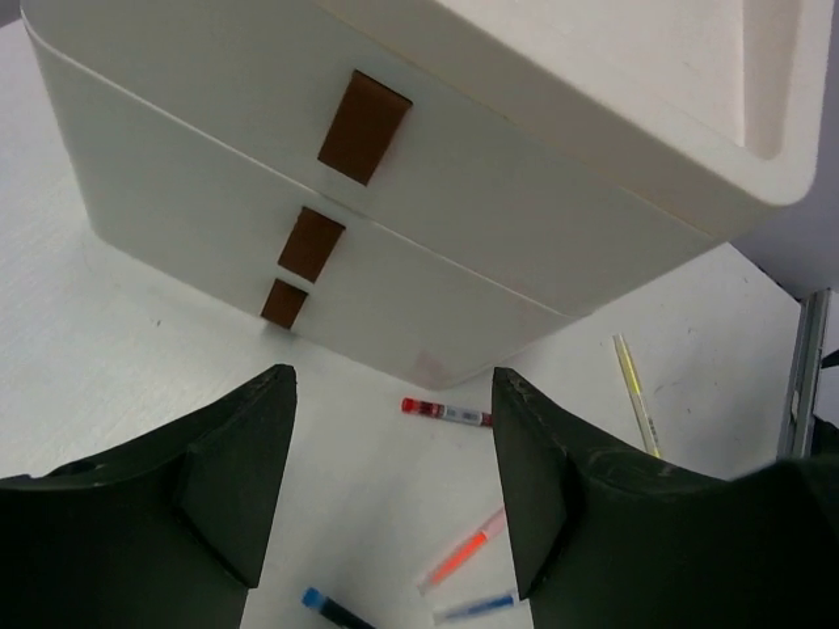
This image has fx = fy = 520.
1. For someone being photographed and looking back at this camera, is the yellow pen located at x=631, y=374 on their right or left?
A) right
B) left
B) left
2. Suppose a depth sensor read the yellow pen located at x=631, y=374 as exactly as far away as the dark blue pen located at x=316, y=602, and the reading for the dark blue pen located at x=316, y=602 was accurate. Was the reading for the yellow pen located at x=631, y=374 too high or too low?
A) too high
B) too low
B) too low
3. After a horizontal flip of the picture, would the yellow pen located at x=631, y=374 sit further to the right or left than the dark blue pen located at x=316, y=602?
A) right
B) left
B) left
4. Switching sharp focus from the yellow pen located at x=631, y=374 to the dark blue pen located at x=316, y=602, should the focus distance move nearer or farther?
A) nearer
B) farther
A) nearer
